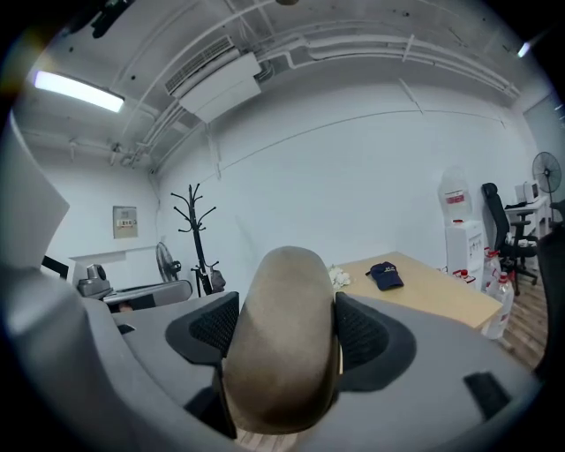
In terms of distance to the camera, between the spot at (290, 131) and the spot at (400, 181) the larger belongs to the spot at (290, 131).
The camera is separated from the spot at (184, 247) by 2.06 m.
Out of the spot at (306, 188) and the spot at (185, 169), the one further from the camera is the spot at (185, 169).
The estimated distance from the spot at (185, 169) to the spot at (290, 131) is 1.93 m.
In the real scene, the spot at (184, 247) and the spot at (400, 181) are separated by 3.26 m, point to point.
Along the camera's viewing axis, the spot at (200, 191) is 1.88 m out.
